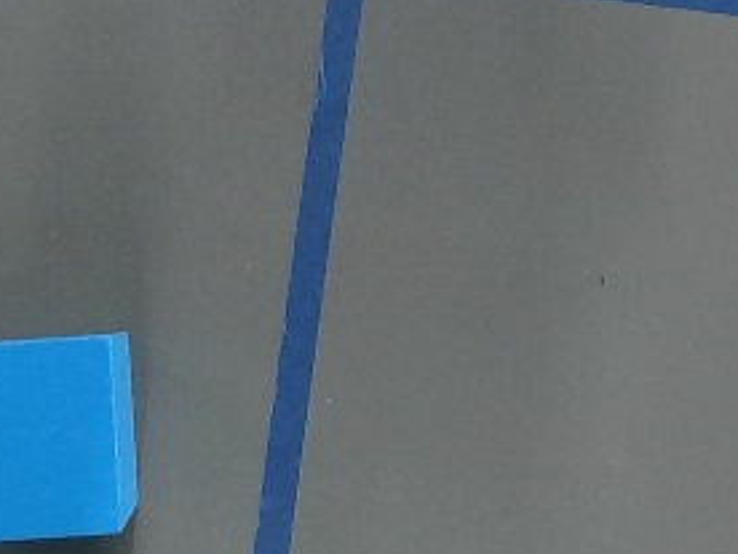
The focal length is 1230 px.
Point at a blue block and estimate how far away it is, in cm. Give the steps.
Location: (22, 424)
Opposite edges: (17, 340), (29, 540)
Apparent size = sqrt((29 - 17)^2 + (540 - 340)^2) = 200 px
True size: about 4.9 cm
Distance = focal length * true size / apparent size = 1230 * 4.9 / 200 = 30.1 cm
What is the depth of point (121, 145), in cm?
35.3
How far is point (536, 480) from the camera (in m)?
0.347
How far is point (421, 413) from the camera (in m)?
0.349
